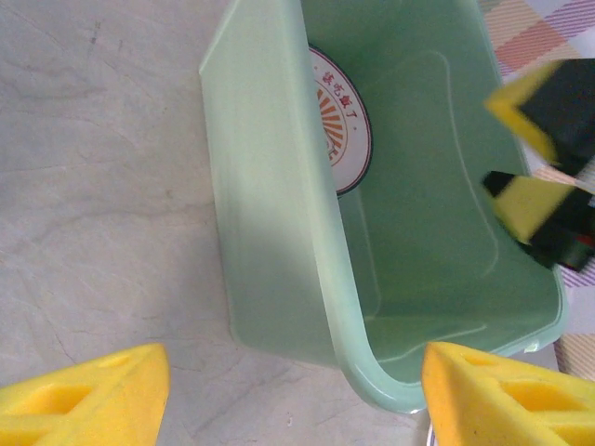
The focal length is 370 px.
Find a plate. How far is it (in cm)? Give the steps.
Pixel: (346, 130)
Edges: (334, 63), (357, 183)
Span in pixels = √((357 - 334)² + (183 - 63)²) = 122 px
Actual span ≈ 14.4 cm
Depth = focal length × actual span / span in pixels = 370 × 14.4 / 122 = 43.7 cm
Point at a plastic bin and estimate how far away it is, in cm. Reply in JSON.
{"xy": [271, 233], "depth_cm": 25.4}
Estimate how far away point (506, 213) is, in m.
0.290
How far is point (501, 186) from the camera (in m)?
0.301
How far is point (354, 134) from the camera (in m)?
0.423
